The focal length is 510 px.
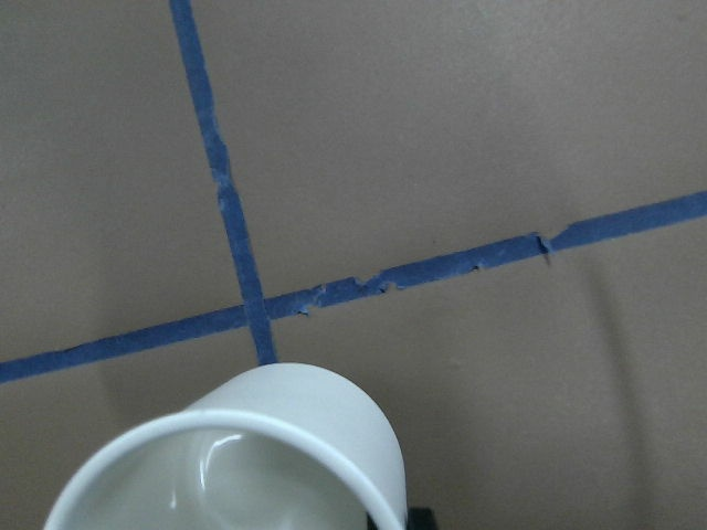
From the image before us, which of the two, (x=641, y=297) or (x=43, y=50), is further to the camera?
(x=43, y=50)

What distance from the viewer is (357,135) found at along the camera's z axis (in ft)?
0.729

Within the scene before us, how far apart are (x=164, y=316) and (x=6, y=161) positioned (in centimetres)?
11.0

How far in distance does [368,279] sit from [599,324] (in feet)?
0.314

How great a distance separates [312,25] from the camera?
0.226 meters

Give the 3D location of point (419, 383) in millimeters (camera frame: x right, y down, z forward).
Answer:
(27, 51, 217)

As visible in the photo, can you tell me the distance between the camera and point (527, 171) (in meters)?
0.212

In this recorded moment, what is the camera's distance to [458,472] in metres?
0.215

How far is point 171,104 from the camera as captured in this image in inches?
9.24

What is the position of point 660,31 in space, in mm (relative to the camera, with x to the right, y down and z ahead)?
(123, -93, 204)

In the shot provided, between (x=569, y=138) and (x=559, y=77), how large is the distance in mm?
26

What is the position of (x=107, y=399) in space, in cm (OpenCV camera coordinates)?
(-11.5, 6.3, 23.8)

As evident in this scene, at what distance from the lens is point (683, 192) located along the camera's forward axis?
0.203 metres

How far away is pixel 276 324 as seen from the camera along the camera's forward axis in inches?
8.93

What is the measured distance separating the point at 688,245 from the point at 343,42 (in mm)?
166

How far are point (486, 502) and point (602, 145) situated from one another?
0.509 ft

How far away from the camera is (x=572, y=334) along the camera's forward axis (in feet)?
0.684

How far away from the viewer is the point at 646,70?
0.205m

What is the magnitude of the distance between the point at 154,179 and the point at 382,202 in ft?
0.349

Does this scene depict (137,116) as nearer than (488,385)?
No

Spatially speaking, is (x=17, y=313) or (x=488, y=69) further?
(x=17, y=313)
